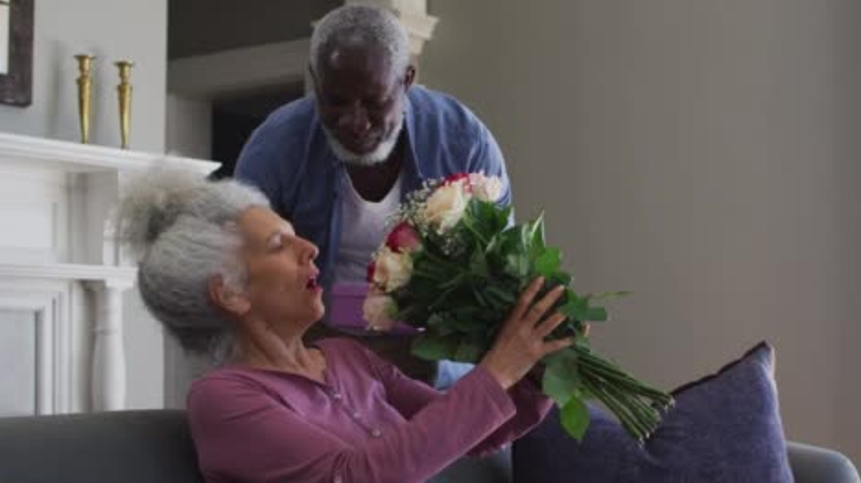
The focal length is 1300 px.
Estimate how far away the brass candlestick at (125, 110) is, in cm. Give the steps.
Opposite edges: (124, 60), (124, 149)
Physical size ~ 29.6 cm
Size in the image = 149 - 60 = 89 px
Distance from the camera = focal length * physical size / size in the image = 1300 * 29.6 / 89 = 432.4 cm
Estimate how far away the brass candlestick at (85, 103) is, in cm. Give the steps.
Opposite edges: (84, 53), (84, 143)
Physical size ~ 29.4 cm
Size in the image = 143 - 53 = 90 px
Distance from the camera = focal length * physical size / size in the image = 1300 * 29.4 / 90 = 424.7 cm
